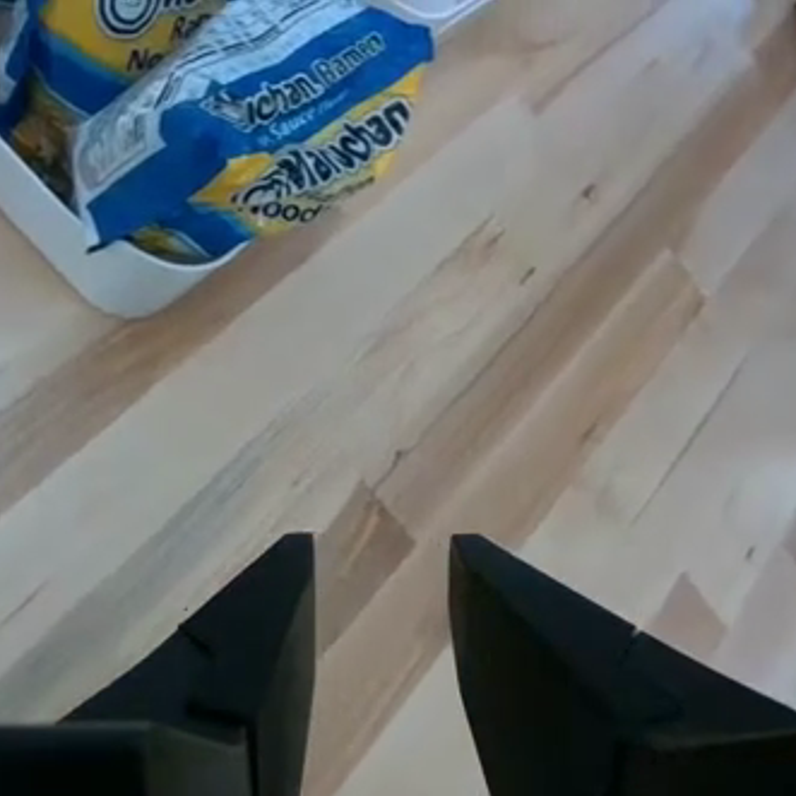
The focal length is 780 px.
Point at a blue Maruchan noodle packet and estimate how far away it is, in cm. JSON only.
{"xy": [268, 147], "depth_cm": 23.0}
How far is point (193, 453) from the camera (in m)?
0.32
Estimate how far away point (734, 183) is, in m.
0.52
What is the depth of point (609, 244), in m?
0.45
